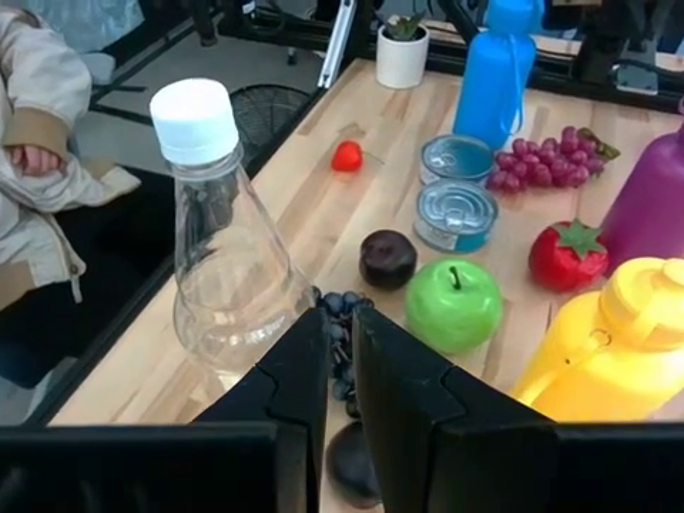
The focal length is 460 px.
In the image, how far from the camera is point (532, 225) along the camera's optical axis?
0.533 m

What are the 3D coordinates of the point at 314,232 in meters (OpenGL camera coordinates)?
(-0.033, 0.027, -0.524)

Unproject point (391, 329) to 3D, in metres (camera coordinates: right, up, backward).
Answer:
(0.010, -0.015, -0.093)

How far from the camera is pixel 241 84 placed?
94.09 inches

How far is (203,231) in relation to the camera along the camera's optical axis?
0.196 m

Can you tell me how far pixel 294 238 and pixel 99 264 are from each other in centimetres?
41.6

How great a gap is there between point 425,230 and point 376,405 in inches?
16.58

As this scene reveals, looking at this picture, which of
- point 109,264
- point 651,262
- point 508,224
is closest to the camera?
point 651,262

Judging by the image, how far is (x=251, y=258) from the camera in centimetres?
21.4

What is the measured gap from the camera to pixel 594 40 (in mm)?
659

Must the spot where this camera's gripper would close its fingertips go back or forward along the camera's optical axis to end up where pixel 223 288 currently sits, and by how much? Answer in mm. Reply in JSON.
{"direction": "forward", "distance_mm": 106}

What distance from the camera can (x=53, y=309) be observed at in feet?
2.240

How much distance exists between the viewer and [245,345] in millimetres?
240

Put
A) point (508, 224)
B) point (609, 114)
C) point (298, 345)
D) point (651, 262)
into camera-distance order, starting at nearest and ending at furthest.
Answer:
point (298, 345), point (651, 262), point (508, 224), point (609, 114)

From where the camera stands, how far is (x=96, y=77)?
0.802 meters

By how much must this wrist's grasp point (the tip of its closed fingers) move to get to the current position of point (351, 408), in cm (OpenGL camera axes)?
(0.5, -10.2, -25.8)

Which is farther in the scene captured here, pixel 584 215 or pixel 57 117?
pixel 57 117

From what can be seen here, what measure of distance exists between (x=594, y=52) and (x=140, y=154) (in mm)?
1821

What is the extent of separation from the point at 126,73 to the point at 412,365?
2850 millimetres

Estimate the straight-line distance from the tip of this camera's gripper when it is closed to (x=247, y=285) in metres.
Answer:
0.120

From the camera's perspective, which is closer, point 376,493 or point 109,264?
point 376,493

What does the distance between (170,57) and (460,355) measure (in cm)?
274.0

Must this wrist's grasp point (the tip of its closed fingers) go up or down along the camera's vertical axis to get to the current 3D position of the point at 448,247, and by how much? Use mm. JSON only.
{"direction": "up", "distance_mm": 28}

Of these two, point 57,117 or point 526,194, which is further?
point 57,117

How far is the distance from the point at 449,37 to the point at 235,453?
888mm

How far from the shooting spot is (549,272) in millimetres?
445

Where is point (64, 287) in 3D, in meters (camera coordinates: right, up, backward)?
(-0.441, -0.049, -0.701)
